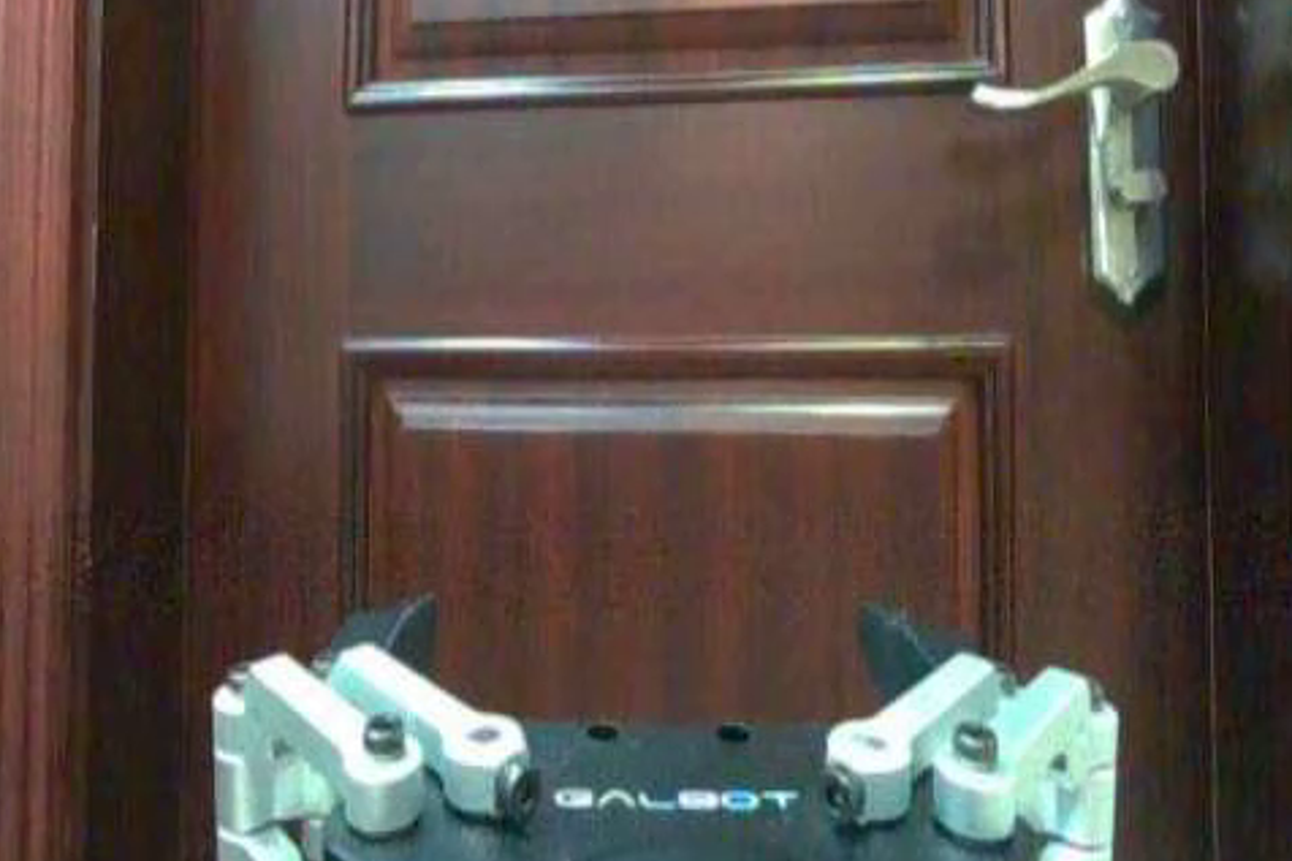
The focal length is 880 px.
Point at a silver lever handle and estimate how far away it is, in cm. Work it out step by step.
Position in the image: (1144, 63)
Opposite edges: (979, 104), (1177, 59)
Apparent size = sqrt((1177 - 979)**2 + (104 - 59)**2) = 203 px
Real size ~ 11.6 cm
Distance = focal length * real size / apparent size = 880 * 11.6 / 203 = 50.3 cm
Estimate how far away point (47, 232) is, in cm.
52.3
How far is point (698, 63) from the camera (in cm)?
60.1
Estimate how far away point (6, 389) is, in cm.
51.9
